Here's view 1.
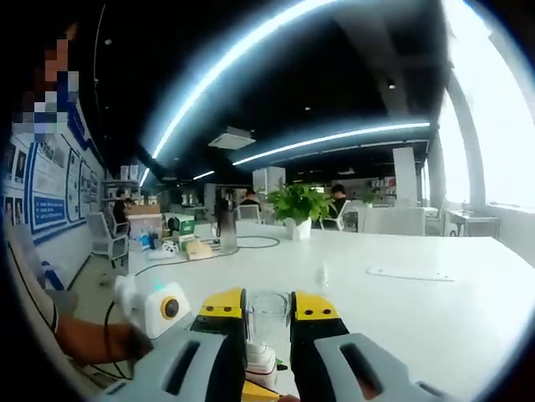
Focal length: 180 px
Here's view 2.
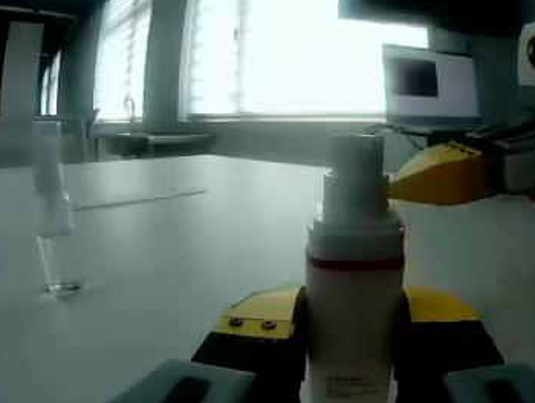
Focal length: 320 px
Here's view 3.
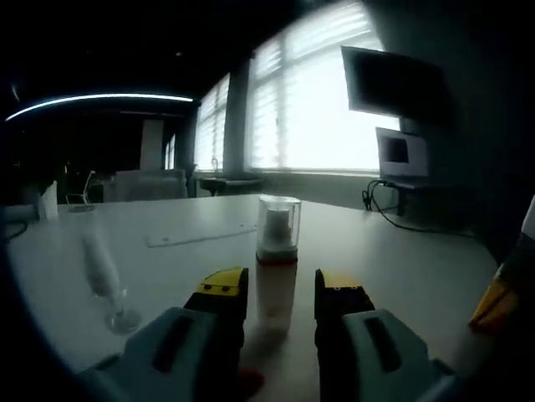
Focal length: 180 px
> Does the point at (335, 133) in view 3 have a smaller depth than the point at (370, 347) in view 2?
no
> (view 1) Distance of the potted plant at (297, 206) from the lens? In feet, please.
2.9 feet
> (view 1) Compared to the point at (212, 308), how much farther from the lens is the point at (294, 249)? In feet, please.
2.4 feet
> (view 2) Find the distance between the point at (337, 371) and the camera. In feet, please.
0.3 feet
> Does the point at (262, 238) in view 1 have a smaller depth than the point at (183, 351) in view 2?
no
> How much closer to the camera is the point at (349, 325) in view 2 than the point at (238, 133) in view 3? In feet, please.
7.2 feet
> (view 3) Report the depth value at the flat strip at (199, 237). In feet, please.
1.2 feet
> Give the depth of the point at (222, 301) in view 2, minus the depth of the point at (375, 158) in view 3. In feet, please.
-2.6 feet
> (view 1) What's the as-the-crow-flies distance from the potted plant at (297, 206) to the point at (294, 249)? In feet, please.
0.7 feet
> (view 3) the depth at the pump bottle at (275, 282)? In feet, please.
0.4 feet
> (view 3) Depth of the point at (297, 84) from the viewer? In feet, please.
5.0 feet
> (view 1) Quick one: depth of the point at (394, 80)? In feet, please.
5.4 feet
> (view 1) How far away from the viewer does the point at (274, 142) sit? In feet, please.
14.0 feet
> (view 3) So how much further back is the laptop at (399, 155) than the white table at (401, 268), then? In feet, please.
1.4 feet
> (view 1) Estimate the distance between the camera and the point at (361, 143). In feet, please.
13.9 feet
